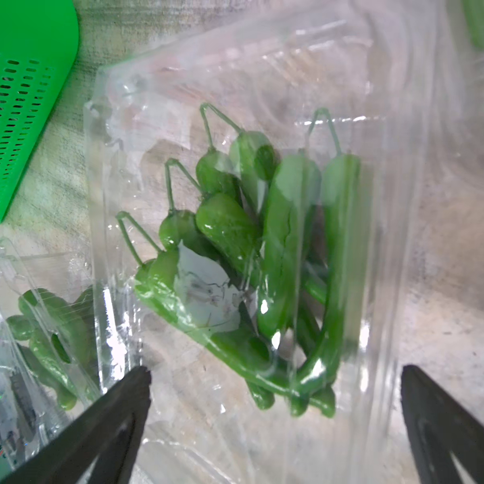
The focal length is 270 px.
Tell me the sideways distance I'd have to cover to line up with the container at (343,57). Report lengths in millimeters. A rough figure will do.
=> 32 millimeters right
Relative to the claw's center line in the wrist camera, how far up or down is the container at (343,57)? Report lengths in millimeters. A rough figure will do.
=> 99 millimeters up
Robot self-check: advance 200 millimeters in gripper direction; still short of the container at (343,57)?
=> no
